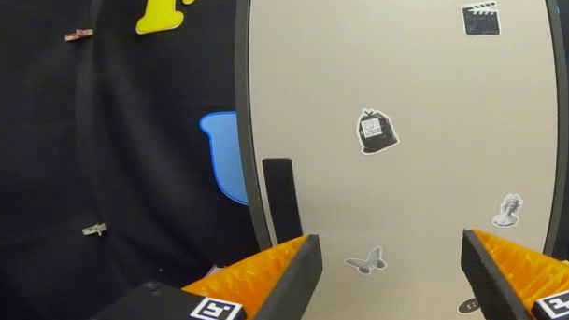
<question>Distance of the dark vertical handle at pixel (x=281, y=198) relative to the shoe cabinet at pixel (x=402, y=132)?</question>
<answer>About 157mm.</answer>
<question>Let me know whether the dark vertical handle at pixel (x=281, y=198) is farther from the camera than 860mm.</question>
<answer>No.</answer>
<question>Which has the lower depth value, the point at (x=446, y=75) or the point at (x=251, y=82)?</question>
<answer>The point at (x=446, y=75).</answer>
